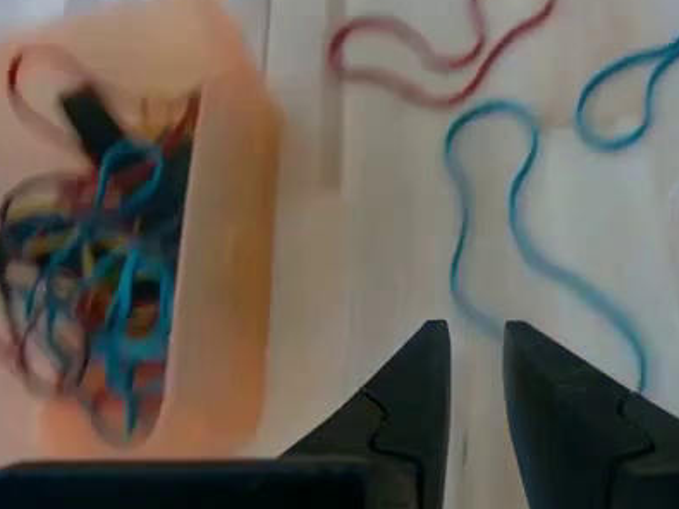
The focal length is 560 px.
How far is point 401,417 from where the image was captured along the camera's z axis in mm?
67

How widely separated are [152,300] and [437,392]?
7.31 inches

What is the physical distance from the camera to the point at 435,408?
70 millimetres

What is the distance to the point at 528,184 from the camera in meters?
0.22

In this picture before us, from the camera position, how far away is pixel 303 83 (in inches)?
11.18

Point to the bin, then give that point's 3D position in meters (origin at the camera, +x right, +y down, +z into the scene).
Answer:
(222, 191), at (-0.042, -0.023, 0.216)

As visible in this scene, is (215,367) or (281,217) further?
(281,217)

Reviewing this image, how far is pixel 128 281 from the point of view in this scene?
9.27 inches

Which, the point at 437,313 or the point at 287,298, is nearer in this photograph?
the point at 437,313

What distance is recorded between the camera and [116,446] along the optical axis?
0.25m

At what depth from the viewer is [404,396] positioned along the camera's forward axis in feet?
0.24

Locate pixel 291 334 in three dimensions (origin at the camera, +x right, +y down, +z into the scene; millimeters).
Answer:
(-19, 33, 238)

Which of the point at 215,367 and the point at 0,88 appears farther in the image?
the point at 0,88

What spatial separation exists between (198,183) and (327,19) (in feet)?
0.47

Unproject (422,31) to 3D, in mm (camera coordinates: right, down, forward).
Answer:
(41, -109, 268)

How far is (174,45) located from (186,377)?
0.15 meters

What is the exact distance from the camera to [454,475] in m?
0.19

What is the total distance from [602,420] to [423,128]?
0.660 ft
